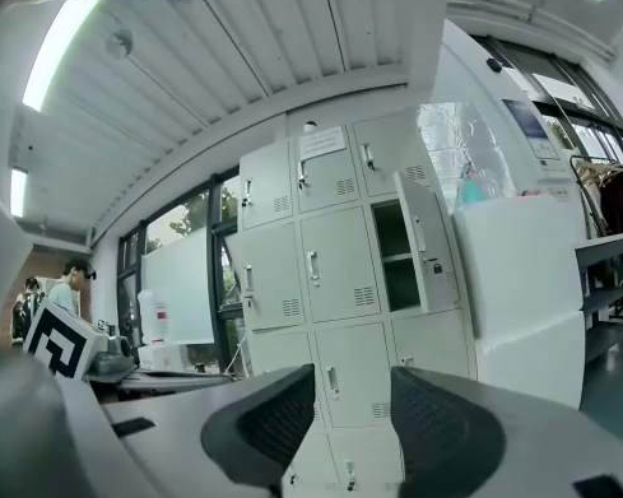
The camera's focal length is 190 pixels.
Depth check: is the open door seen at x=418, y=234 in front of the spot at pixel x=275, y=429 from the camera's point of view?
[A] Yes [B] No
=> B
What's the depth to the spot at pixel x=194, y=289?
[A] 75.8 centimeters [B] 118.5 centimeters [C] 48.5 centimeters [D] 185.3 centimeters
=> D
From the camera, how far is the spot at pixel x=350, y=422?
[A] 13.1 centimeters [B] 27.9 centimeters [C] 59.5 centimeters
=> C
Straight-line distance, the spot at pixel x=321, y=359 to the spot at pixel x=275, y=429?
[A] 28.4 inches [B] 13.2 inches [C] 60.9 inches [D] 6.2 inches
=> A
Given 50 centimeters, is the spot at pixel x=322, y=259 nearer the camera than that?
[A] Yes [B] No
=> B
